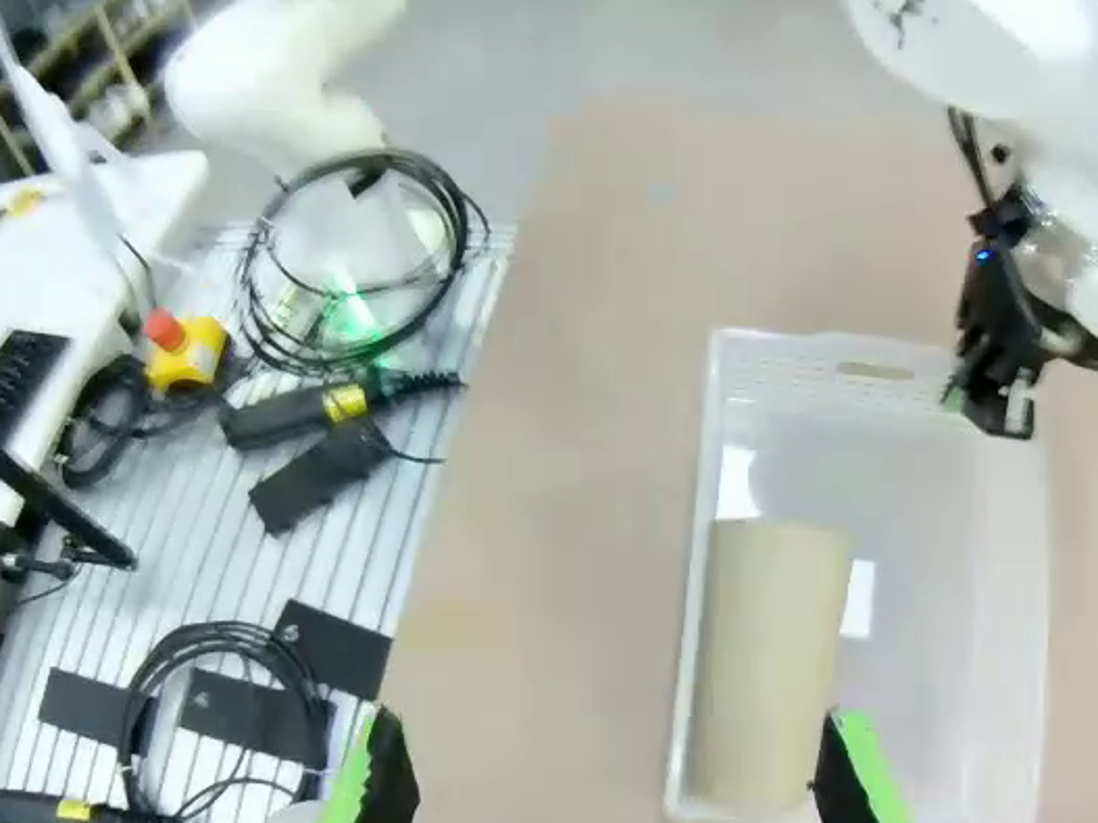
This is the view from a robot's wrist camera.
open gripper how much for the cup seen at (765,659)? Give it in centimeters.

7.5 centimeters.

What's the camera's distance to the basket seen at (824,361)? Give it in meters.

0.447 meters.

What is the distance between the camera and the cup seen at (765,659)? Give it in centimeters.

38.9 centimeters.

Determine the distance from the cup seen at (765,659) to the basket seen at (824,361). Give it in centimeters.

18.6 centimeters.

